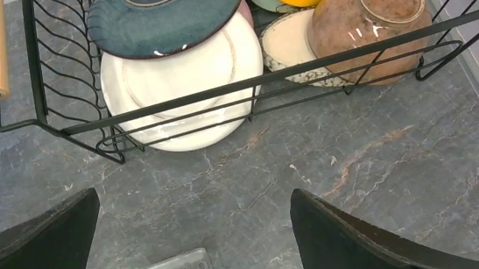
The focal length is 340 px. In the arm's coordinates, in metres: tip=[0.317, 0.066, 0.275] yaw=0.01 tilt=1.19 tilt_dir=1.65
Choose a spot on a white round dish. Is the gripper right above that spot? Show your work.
White round dish: pixel (227, 58)
Going straight down, the gripper lands at: (232, 238)
Offset right in the image ~ 0.006 m
Offset up in the image ~ 0.196 m
Image right, in the arm's axes = (cos(yaw), sin(yaw)) = (cos(0.01), sin(0.01)) = (1.000, 0.010)
Image up, in the arm's axes = (-sin(yaw), cos(yaw)) = (-0.010, 1.000)
Move = offset right * image right + offset up * image up = 0.006 * (1.000, 0.010) + 0.196 * (-0.010, 1.000) = (0.004, 0.196) m
New position = tip + move = (0.317, 0.066) + (0.004, 0.196) = (0.321, 0.262) m
Length of the move = sqrt(0.004**2 + 0.196**2) = 0.196 m
Lined up (within 0.02 m)? 0.196 >= 0.02, so no
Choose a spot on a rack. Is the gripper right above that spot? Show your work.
Rack: pixel (71, 110)
Going straight down, the gripper lands at: (232, 238)
Offset right in the image ~ -0.215 m
Offset up in the image ~ 0.175 m
Image right, in the arm's axes = (cos(yaw), sin(yaw)) = (cos(0.01), sin(0.01)) = (1.000, 0.010)
Image up, in the arm's axes = (-sin(yaw), cos(yaw)) = (-0.010, 1.000)
Move = offset right * image right + offset up * image up = -0.215 * (1.000, 0.010) + 0.175 * (-0.010, 1.000) = (-0.217, 0.173) m
New position = tip + move = (0.317, 0.066) + (-0.217, 0.173) = (0.100, 0.239) m
Length of the move = sqrt((-0.217)**2 + 0.173**2) = 0.278 m
Lined up (within 0.02 m)? 0.278 >= 0.02, so no
